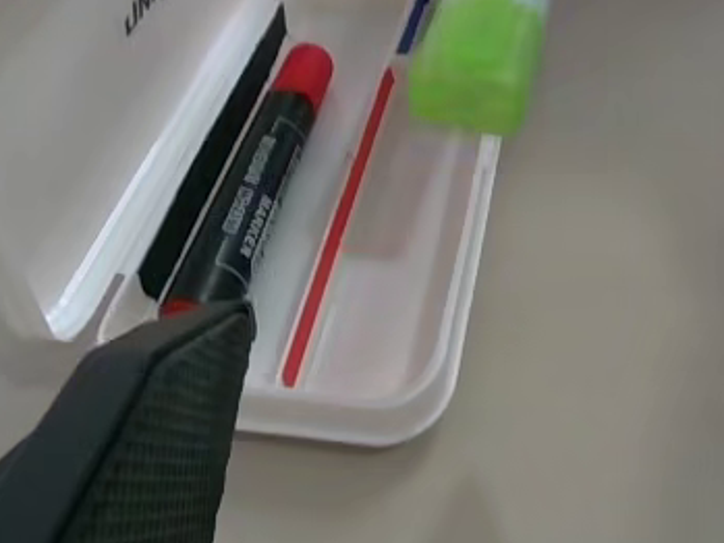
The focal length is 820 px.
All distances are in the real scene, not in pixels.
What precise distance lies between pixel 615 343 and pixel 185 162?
13.3 centimetres

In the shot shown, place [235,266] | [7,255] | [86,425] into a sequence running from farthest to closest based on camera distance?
1. [235,266]
2. [7,255]
3. [86,425]

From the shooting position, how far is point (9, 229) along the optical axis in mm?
173

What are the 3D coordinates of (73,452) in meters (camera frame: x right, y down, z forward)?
(-0.022, 0.014, 0.067)

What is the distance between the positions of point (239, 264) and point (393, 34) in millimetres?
127

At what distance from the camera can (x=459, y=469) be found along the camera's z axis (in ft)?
0.600

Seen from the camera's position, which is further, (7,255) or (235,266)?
(235,266)

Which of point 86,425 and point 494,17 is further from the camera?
point 494,17

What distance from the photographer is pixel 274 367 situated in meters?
0.210

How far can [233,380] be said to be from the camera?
9.9 cm

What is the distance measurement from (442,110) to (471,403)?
7.0 cm

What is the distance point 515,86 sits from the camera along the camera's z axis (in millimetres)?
183

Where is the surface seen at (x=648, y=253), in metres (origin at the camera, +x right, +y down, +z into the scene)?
(0.078, -0.005, 0.217)

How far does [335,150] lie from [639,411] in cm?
12.9

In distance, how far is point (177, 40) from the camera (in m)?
0.248

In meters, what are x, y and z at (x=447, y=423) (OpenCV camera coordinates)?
(0.020, 0.036, 0.193)

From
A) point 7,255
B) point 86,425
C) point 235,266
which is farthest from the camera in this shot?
point 235,266

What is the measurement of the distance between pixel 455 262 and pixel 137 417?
158 millimetres

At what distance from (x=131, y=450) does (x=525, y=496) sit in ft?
0.403

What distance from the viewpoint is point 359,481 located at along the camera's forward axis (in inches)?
7.29

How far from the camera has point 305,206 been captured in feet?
0.817

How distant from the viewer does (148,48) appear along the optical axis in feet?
0.756

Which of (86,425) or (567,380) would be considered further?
(567,380)
